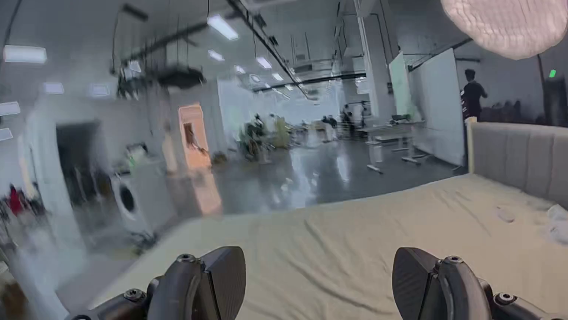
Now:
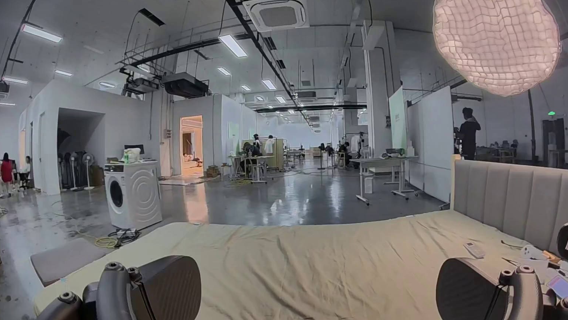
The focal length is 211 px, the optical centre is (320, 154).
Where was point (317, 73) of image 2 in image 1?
[312, 46]
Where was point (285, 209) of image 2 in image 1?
[296, 186]
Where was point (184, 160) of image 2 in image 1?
[188, 152]
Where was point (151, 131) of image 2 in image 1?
[151, 129]
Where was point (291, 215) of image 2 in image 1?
[302, 192]
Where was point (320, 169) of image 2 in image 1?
[325, 142]
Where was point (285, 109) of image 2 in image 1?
[282, 86]
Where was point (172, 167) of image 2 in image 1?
[178, 162]
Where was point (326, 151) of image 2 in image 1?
[329, 124]
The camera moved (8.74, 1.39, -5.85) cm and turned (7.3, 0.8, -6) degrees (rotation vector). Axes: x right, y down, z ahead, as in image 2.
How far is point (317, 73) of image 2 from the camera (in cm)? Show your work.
Same point in image 1: (312, 46)
Lens distortion: too large to triangulate
Depth by eye ≈ 854.5 cm
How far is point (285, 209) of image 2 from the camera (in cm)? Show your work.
Same point in image 1: (296, 186)
Lens distortion: small
Without the rotation = (296, 186) rotated by (-7.3, -0.8, 6) degrees = (288, 211)
Disparity in x = 288 - 285 = 3 px, too small to triangulate
Depth by eye ≈ 332.7 cm
